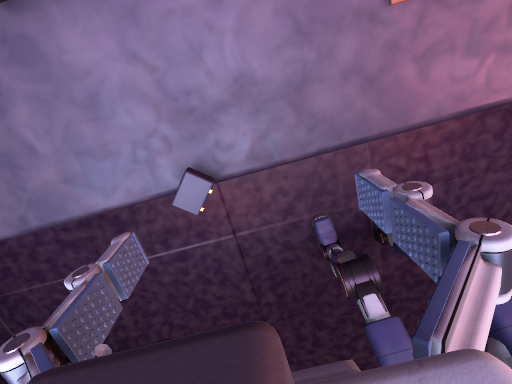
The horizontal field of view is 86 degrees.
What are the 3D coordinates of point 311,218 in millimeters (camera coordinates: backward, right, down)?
(-1178, 239, 114)

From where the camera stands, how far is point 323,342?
4.753ft

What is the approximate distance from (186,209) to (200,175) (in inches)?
1.67

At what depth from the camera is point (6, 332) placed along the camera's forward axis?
1.333 meters

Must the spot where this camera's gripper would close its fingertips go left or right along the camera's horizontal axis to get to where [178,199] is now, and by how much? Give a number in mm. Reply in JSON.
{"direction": "left", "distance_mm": 80}

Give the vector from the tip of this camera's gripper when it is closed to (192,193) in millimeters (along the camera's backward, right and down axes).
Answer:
(-129, -64, -15)

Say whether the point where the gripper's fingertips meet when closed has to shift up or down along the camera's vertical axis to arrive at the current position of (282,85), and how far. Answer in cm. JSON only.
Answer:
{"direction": "up", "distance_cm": 12.8}

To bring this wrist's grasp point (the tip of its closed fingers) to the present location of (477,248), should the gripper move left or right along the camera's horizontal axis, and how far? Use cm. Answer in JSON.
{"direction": "right", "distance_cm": 7.4}

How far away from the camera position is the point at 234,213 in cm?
115.3

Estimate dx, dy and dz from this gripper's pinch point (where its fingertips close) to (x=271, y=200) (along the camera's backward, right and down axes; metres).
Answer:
(-0.967, 0.070, 0.018)

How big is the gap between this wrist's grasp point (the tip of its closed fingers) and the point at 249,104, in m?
0.162

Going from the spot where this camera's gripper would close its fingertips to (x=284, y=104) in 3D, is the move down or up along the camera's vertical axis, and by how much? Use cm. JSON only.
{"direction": "up", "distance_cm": 11.0}

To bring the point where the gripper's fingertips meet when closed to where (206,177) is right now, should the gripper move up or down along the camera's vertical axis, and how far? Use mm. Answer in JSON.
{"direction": "up", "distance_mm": 33}

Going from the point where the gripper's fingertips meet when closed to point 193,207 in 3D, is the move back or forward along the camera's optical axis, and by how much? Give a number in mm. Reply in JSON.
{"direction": "forward", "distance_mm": 135}

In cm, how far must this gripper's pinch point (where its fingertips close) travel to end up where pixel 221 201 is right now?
96.9

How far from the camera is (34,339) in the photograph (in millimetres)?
99

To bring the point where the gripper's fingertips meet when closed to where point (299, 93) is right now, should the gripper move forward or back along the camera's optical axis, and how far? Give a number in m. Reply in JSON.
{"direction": "forward", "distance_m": 0.117}

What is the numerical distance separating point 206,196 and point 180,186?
0.030 m

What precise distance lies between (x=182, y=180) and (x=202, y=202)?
0.107ft

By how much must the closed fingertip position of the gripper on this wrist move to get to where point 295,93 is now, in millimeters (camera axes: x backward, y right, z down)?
(-117, 47, -121)
